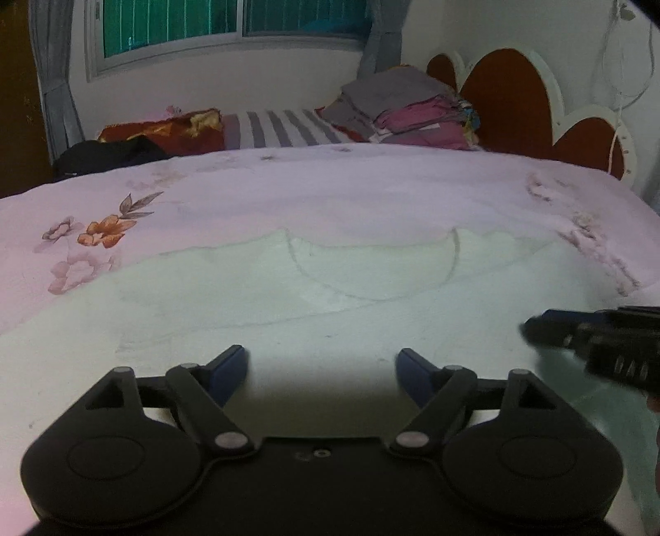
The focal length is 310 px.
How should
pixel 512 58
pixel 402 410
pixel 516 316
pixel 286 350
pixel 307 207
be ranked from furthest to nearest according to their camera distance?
pixel 512 58 > pixel 307 207 > pixel 516 316 > pixel 286 350 > pixel 402 410

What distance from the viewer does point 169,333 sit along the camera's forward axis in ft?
0.506

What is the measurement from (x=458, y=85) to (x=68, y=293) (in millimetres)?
1777

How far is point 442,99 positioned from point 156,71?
1426 millimetres

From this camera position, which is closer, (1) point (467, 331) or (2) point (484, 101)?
(1) point (467, 331)

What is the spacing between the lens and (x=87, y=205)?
0.794ft

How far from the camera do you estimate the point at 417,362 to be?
125 millimetres

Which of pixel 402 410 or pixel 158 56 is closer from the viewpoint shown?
pixel 402 410

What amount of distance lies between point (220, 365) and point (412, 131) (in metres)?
1.237

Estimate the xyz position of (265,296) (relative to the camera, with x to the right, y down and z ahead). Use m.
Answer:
(-0.035, 0.010, 0.182)

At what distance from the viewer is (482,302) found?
19.3cm

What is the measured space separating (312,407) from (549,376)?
0.151m

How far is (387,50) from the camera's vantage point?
1359 millimetres

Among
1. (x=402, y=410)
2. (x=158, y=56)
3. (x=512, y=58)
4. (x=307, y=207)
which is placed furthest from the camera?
(x=158, y=56)

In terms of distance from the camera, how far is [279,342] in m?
0.159

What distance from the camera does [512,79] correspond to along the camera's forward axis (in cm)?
94.6

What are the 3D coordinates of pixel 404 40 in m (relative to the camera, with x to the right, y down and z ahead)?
(0.479, -1.414, 1.346)

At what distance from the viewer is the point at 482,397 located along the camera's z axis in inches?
3.42

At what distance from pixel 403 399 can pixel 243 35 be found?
1.777 meters

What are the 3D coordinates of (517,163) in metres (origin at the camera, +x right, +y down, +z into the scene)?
(0.345, -0.207, 0.436)

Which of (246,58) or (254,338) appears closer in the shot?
(254,338)

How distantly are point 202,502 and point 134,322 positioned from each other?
0.485 feet

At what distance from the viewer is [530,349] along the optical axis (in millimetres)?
165
